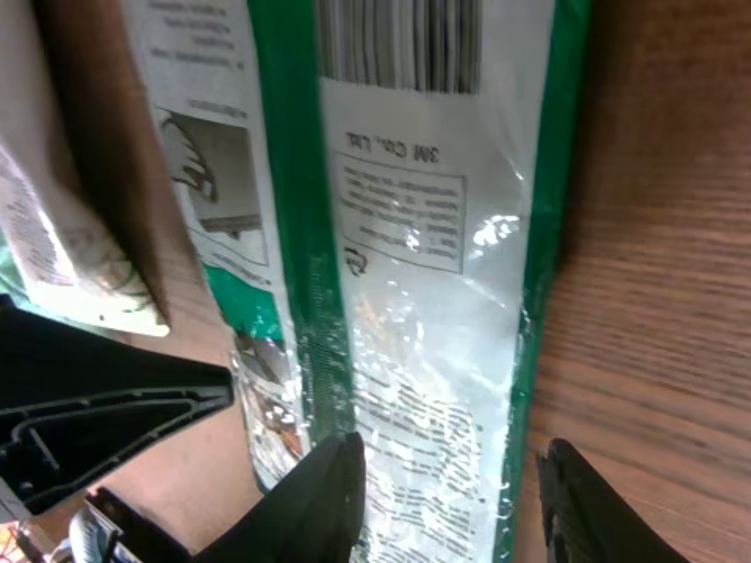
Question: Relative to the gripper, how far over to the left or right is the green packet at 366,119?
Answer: left by 1.5 cm

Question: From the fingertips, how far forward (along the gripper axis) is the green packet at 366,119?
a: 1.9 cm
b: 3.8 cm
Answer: b

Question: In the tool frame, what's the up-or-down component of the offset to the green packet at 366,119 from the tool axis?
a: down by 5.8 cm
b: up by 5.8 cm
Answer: b

